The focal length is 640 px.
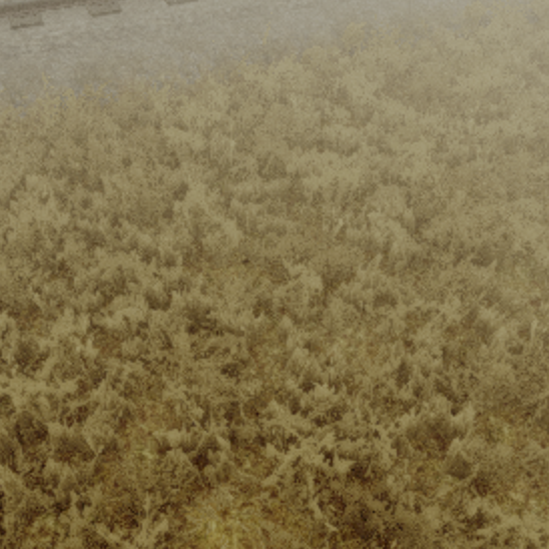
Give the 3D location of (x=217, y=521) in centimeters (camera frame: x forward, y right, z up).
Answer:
(474, -44, -181)

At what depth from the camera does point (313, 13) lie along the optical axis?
402 inches

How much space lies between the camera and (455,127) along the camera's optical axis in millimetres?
8468

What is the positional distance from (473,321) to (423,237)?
930 mm

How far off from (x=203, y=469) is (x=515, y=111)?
251 inches

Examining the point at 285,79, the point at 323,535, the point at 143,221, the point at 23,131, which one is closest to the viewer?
the point at 323,535

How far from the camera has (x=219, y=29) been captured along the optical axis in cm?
965

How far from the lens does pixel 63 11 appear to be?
9629mm

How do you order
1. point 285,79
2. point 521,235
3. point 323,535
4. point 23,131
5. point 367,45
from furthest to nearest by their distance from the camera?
point 367,45
point 285,79
point 23,131
point 521,235
point 323,535

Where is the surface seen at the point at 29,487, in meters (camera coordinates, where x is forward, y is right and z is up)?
(4.63, -1.83, -1.58)

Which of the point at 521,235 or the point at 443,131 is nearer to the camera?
the point at 521,235

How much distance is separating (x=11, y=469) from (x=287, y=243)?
3070 millimetres

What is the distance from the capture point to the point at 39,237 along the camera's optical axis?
6327 millimetres

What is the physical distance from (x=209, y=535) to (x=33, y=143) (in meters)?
5.28

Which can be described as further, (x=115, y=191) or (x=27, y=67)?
(x=27, y=67)

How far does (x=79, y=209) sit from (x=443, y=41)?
6598mm

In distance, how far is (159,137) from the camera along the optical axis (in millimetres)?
7543

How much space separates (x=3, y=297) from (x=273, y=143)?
3.45 metres

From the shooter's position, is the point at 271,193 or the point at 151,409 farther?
the point at 271,193

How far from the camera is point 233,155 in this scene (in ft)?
25.5

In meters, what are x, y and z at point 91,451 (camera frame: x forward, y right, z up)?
(4.95, -1.46, -1.39)

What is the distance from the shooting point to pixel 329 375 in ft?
18.5

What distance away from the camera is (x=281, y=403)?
5483 millimetres
